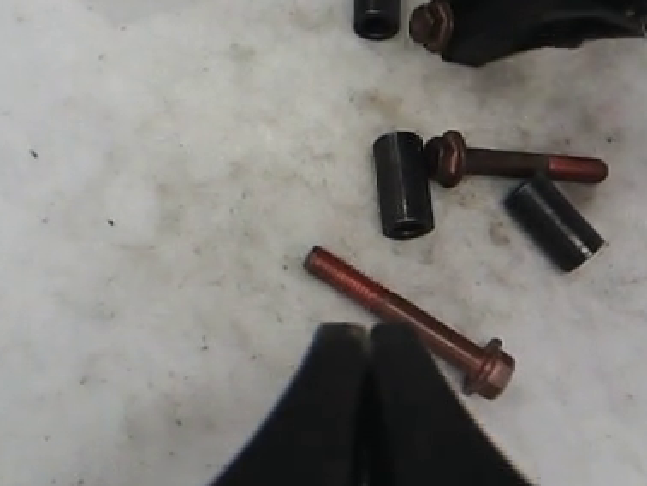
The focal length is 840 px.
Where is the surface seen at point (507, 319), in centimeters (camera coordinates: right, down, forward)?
(6.2, 2.5, 28.8)

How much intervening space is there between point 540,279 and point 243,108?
119 millimetres

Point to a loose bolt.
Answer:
(409,320)

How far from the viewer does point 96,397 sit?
0.800ft

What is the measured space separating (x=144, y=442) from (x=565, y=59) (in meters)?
0.220

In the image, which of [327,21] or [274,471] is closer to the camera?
[274,471]

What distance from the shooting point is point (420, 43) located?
0.305 metres

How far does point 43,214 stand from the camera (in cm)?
25.8

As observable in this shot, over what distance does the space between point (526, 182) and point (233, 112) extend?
106 mm

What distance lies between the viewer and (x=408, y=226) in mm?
278

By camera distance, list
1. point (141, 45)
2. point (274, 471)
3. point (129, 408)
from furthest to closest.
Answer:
point (141, 45) → point (129, 408) → point (274, 471)

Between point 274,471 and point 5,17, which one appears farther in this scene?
point 5,17

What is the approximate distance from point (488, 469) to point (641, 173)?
0.893 ft

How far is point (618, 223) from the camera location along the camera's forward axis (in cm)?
31.5

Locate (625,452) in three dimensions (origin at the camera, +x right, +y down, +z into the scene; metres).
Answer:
(0.098, 0.067, 0.281)

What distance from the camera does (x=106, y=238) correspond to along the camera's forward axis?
261mm

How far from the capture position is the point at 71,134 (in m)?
0.270

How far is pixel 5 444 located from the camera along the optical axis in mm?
234
